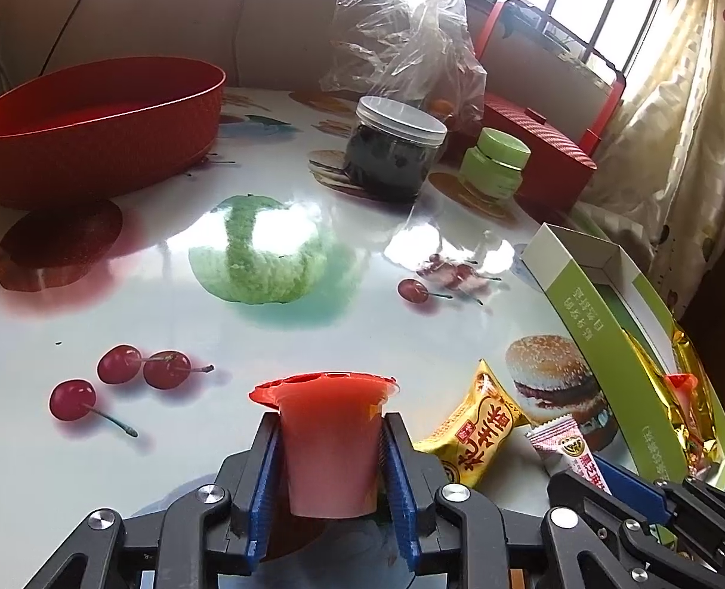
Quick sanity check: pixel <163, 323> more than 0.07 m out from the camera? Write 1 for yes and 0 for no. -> 1
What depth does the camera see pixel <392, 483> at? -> 0.089 m
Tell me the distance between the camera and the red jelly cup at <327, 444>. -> 0.097 m
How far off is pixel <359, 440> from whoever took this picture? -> 0.099 m
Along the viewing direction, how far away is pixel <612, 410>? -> 0.192 m
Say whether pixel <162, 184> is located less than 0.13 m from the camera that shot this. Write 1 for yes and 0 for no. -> 0
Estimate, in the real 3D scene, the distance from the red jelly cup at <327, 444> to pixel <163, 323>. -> 0.093 m
